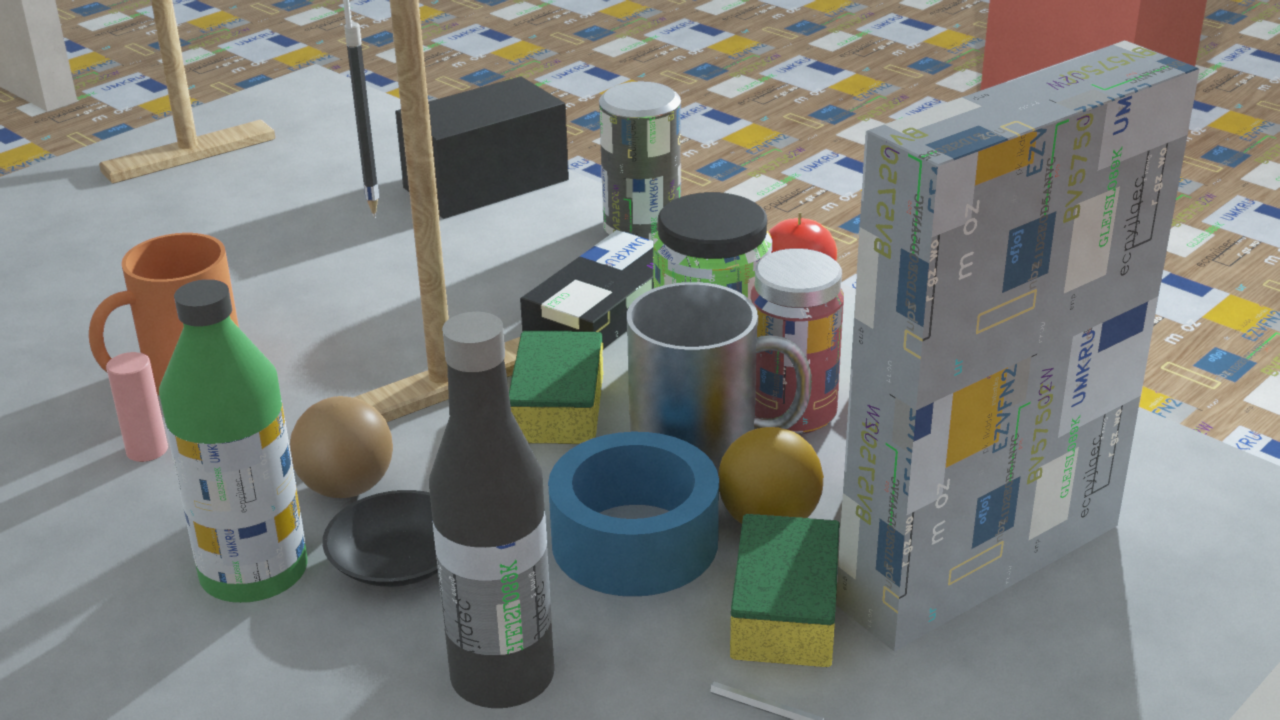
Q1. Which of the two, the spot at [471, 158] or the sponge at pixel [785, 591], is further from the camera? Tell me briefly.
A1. The farther one is the spot at [471, 158].

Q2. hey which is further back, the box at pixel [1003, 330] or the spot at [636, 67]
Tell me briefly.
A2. The spot at [636, 67], it's more distant.

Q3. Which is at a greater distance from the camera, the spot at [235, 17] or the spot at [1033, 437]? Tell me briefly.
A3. The spot at [235, 17] is the farther one.

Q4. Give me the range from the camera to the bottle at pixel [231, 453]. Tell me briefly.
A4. Roughly 92.5 cm.

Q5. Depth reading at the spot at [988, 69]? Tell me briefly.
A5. Maybe 312.2 cm.

